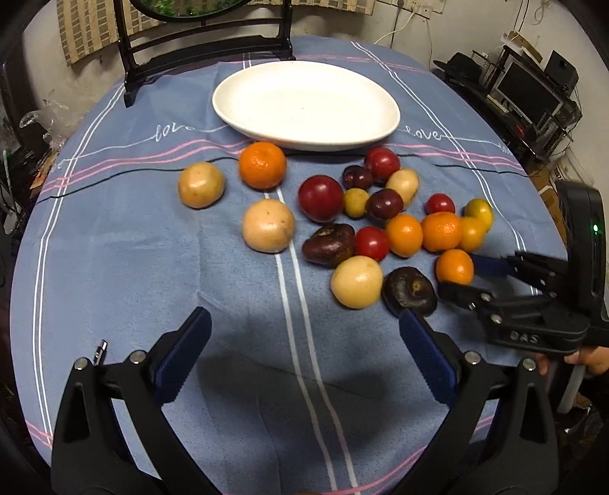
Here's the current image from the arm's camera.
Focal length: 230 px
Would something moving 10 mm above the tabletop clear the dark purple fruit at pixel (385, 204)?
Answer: no
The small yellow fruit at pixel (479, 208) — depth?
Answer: around 204 mm
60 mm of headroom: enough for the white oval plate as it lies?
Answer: yes
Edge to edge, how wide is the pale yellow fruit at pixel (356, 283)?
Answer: around 36 mm
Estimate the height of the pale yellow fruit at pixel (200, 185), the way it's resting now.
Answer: around 23 mm
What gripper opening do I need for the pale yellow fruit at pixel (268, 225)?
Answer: around 41 mm
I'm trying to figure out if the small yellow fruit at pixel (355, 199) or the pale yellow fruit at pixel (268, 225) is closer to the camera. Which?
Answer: the pale yellow fruit
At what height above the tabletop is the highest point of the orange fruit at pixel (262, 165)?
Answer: around 30 mm
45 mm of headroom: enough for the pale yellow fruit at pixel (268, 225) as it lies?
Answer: yes
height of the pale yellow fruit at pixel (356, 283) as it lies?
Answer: around 27 mm
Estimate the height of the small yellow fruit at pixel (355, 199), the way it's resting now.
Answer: around 16 mm
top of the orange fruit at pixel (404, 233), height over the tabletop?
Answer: around 27 mm
